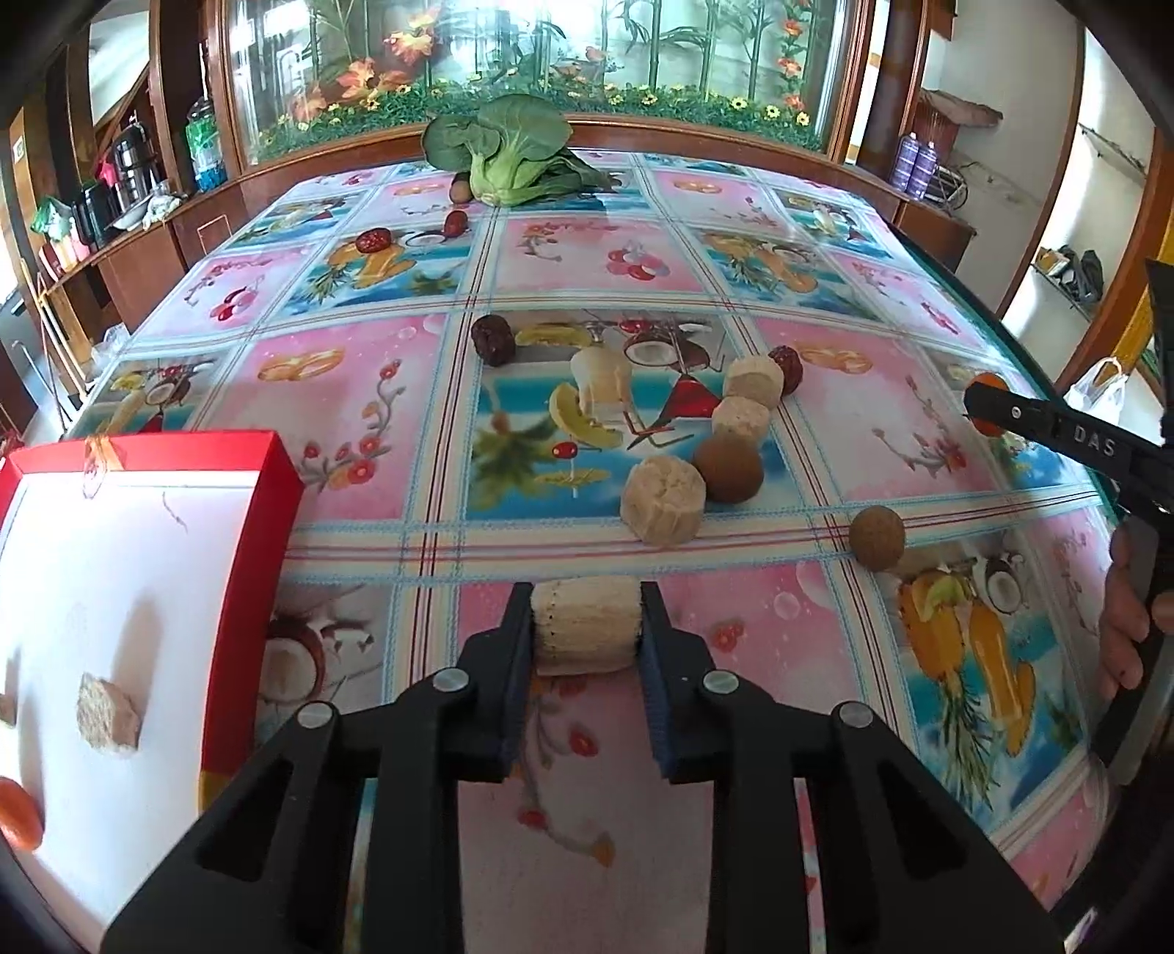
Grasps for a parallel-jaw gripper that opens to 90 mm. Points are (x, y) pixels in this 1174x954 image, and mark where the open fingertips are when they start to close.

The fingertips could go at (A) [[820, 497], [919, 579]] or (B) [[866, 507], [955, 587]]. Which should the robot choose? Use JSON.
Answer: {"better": "A", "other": "slips"}

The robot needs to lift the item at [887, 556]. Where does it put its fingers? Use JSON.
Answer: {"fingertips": [[817, 507], [914, 586]]}

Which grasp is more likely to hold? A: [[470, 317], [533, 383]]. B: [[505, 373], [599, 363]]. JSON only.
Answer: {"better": "A", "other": "misses"}

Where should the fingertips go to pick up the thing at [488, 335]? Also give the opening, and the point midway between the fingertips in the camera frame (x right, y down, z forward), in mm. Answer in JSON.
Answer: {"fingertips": [[448, 354], [537, 343]], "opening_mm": 41, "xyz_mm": [-40, -62, 196]}

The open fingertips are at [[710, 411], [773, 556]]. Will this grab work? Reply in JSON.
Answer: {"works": false, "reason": "blocked"}

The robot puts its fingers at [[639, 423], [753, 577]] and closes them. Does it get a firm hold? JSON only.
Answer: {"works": true}

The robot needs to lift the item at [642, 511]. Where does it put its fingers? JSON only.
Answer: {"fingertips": [[652, 445], [733, 545]]}

